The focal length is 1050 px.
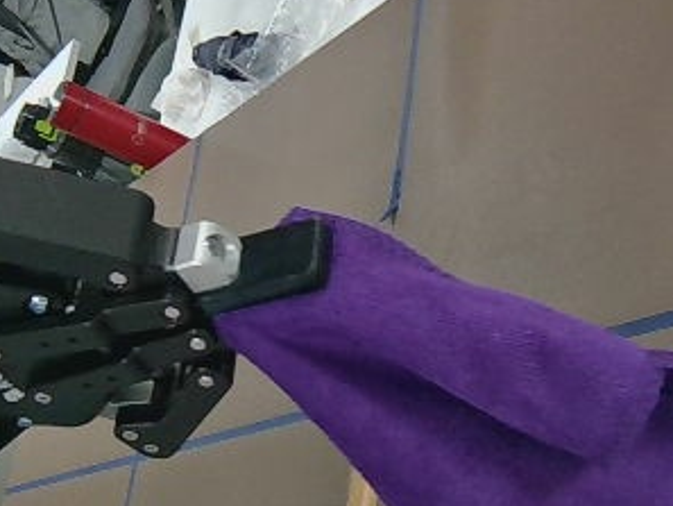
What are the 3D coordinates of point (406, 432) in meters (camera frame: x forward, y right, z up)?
(0.277, 0.019, -0.048)

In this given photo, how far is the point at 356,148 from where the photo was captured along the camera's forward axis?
95.4 cm

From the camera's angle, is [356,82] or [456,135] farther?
[356,82]

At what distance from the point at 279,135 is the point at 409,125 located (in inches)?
9.05

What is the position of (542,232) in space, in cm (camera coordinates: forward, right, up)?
(71.0, 13.8, 1.3)

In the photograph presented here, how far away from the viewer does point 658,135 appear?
25.91 inches

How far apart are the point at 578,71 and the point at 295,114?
395mm

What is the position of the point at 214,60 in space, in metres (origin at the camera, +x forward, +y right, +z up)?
(1.508, -0.174, 0.271)

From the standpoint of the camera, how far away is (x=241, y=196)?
1.12 metres

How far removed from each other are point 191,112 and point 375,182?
2.341 ft

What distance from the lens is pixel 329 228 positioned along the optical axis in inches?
10.88

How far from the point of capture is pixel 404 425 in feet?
0.91

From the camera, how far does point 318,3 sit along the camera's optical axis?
4.331ft

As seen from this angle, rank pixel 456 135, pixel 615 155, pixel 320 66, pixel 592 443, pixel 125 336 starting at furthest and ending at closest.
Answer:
pixel 320 66, pixel 456 135, pixel 615 155, pixel 125 336, pixel 592 443

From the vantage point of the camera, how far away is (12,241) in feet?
0.87

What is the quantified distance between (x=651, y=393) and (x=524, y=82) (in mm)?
556

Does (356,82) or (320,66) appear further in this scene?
(320,66)

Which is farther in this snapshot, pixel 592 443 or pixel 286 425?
pixel 286 425

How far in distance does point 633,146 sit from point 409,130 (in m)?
0.26

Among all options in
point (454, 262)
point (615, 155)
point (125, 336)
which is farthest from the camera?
point (454, 262)

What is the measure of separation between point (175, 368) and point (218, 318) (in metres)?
0.03

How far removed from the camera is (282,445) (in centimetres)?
87.8

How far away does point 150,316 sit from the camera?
0.924 feet
